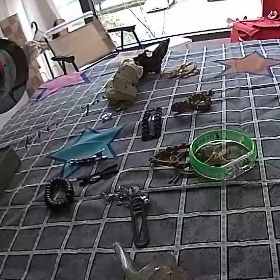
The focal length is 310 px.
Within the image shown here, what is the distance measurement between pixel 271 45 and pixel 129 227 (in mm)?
552

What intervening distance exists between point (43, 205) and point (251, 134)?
28.2 cm

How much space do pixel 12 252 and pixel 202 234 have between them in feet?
0.75

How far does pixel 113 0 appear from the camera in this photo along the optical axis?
229.3cm

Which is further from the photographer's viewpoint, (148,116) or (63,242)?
(148,116)

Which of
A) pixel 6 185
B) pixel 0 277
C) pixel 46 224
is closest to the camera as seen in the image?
pixel 0 277

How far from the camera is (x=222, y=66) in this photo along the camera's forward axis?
23.60 inches

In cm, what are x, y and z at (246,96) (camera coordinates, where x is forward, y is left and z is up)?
(46.2, -15.8, 7.0)

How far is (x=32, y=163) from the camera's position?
49.7 centimetres

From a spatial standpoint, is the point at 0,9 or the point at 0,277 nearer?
the point at 0,277

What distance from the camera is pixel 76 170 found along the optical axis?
0.43 m

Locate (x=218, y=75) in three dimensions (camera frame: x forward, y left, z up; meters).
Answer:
(0.559, -0.137, 0.122)

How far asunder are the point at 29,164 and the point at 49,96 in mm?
315

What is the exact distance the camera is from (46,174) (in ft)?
1.49

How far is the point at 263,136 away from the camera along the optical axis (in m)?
0.37

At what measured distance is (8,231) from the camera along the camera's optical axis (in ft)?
1.22

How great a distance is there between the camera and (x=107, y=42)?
2012mm
